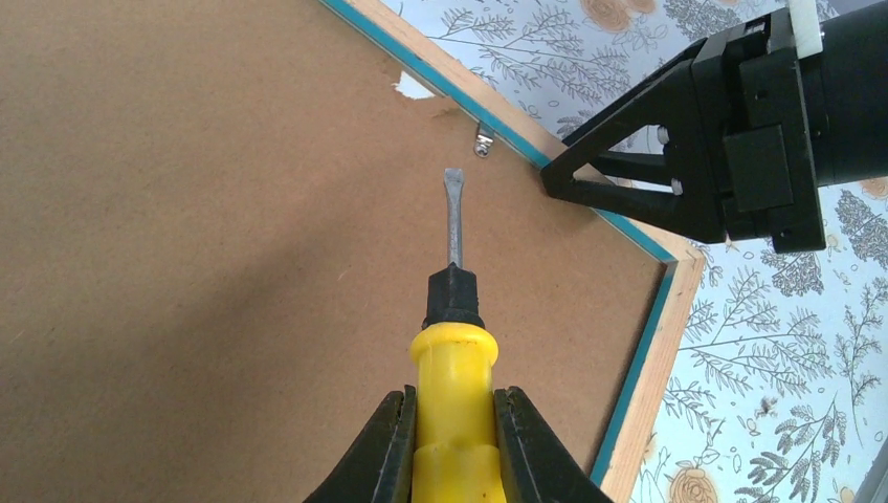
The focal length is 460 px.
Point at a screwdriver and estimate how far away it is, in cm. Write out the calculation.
Location: (454, 351)
Opposite edges: (416, 336), (491, 335)
Span in pixels = sqrt((491 - 416)^2 + (336 - 335)^2) = 75 px
True span: about 1.6 cm
Distance from the camera = focal length * true span / span in pixels = 460 * 1.6 / 75 = 9.8 cm
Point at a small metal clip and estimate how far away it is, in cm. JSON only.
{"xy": [485, 133], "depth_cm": 22.8}
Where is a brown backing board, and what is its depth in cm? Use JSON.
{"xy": [223, 162], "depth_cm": 18.2}
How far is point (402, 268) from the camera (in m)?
0.192
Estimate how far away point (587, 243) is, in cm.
23.0
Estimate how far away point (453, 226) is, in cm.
13.1
